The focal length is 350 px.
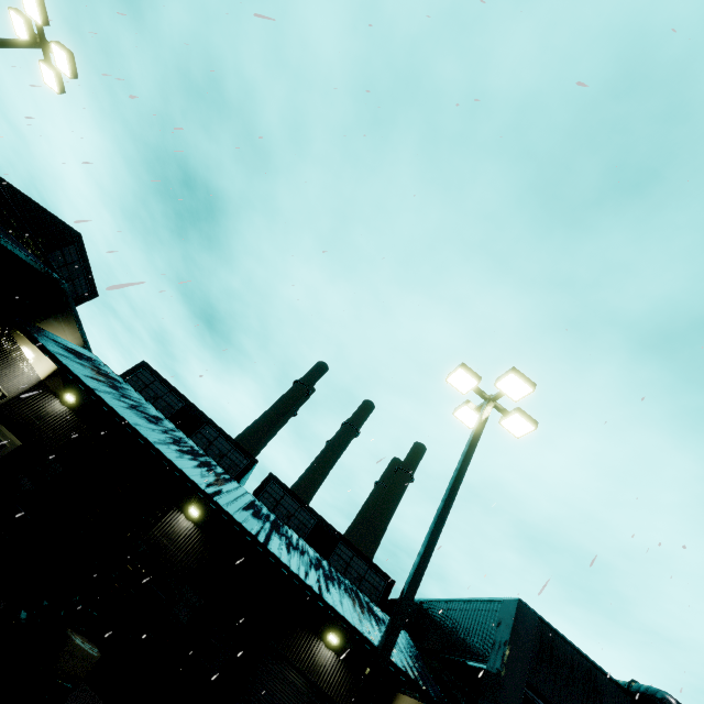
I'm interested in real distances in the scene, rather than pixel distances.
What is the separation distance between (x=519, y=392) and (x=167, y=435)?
16142 mm

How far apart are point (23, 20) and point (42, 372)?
50.7 feet

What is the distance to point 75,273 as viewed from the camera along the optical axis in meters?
20.3

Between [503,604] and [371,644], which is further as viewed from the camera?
[503,604]

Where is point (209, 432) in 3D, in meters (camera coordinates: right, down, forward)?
(-9.74, 5.53, 24.06)

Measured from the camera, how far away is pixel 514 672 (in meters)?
13.0

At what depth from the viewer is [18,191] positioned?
61.6 ft

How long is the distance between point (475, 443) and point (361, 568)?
753 inches

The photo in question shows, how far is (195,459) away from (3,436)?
962 cm

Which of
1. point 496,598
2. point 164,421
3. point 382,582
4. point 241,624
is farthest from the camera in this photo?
point 382,582

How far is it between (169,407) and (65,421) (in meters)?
6.05

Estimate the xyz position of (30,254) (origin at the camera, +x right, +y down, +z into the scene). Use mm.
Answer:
(-14111, -4269, 15438)

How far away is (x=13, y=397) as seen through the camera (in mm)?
18391

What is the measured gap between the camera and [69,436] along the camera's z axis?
60.3 feet

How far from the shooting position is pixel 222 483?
56.4 ft

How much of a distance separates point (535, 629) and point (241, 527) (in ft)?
40.8

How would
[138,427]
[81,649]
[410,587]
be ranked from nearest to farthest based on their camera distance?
1. [410,587]
2. [81,649]
3. [138,427]

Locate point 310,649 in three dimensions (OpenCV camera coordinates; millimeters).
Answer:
(-2014, 14529, 17188)

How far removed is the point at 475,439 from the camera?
8.21 meters

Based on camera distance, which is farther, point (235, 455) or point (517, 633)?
point (235, 455)

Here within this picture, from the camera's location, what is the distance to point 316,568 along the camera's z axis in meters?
16.6

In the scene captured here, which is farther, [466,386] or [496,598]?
[496,598]

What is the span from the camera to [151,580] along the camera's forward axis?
1223 centimetres
